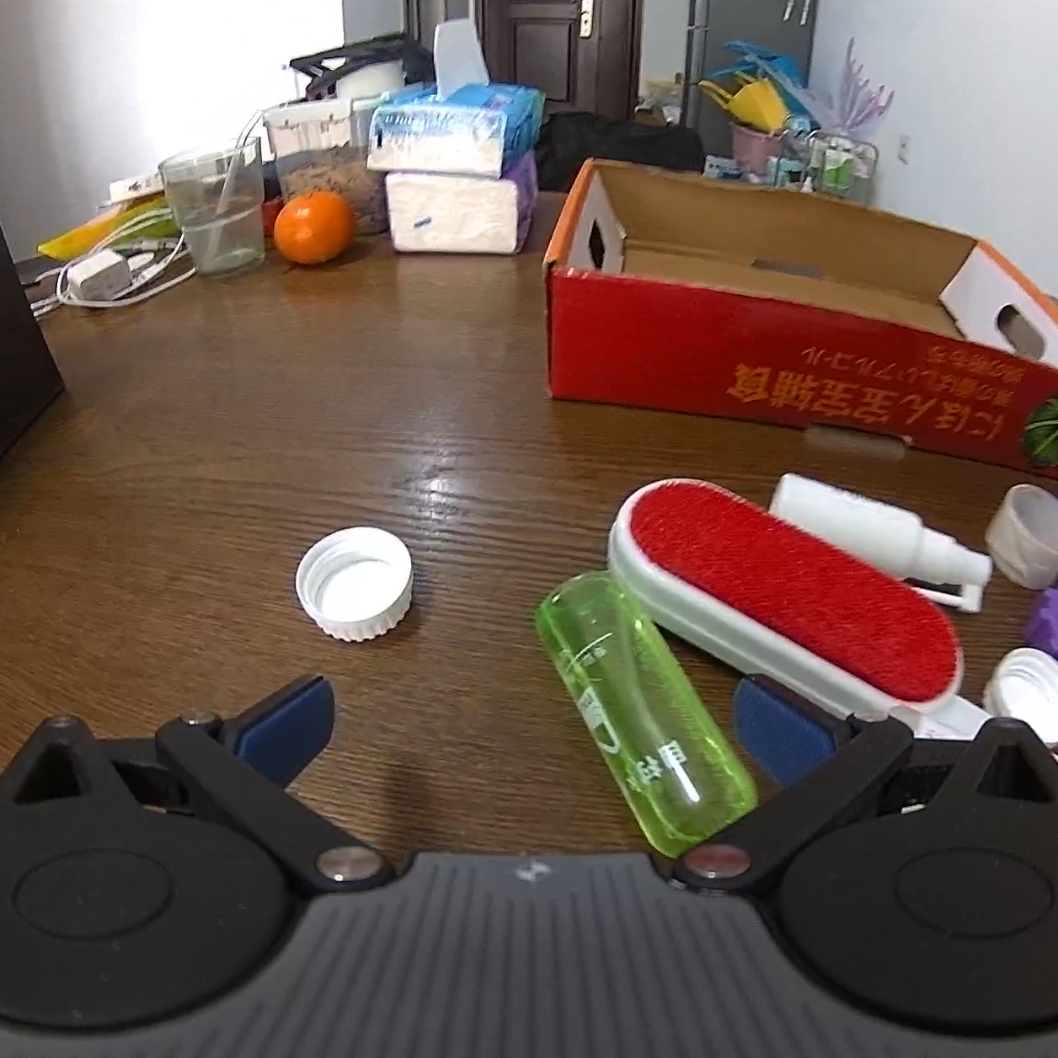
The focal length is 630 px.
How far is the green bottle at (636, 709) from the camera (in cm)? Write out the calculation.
Physical span ≈ 3.1 cm
Endpoints: (592, 737), (688, 678)
Apparent span = √((688 - 592)² + (737 - 678)²) = 113 px
Distance from the camera = focal length · physical span / apparent span = 630 · 3.1 / 113 = 17.3 cm
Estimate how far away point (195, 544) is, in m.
0.237
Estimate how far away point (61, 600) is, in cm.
21.3
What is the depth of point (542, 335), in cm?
35.2
